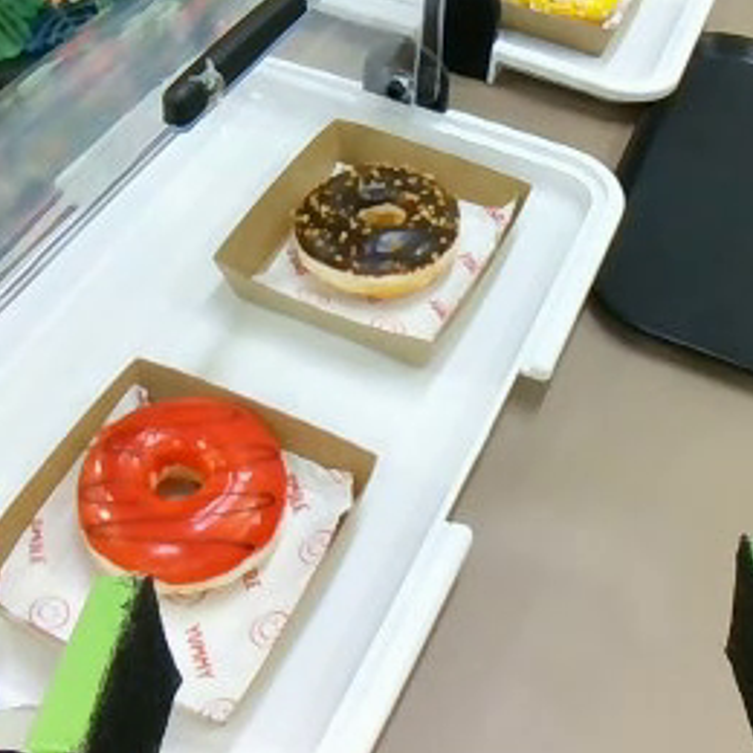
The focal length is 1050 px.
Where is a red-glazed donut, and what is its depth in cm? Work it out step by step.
Pixel: (181, 490)
Edges: (79, 493), (285, 493)
Size in the image = 285 − 79 = 206 px
Actual size ≈ 9.1 cm
Depth = focal length × actual size / size in the image = 1050 × 9.1 / 206 = 46.4 cm
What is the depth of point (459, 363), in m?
0.545
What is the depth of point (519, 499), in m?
0.496
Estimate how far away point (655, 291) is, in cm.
60.1
